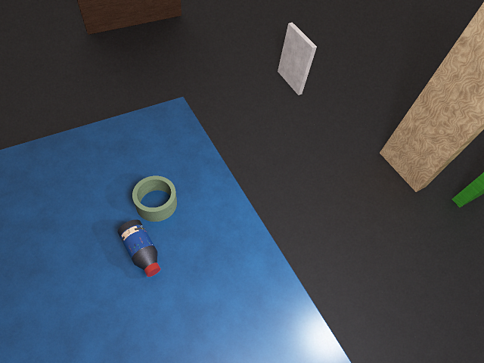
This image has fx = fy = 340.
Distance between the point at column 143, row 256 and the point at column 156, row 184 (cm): 19.2
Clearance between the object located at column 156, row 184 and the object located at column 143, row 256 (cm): 1.9
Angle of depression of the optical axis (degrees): 56
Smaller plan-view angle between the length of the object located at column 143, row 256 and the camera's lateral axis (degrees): 56
